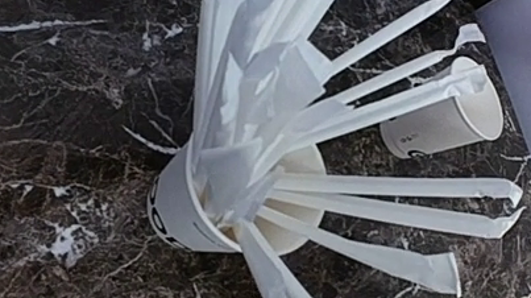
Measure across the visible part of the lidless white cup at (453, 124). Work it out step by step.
True span ≈ 12.6 cm
Edge pixels: (390, 151), (500, 105)
Apparent span = √((500 - 390)² + (151 - 105)²) = 119 px
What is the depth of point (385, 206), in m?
0.23
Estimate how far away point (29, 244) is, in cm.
23.5
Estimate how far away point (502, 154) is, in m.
0.65
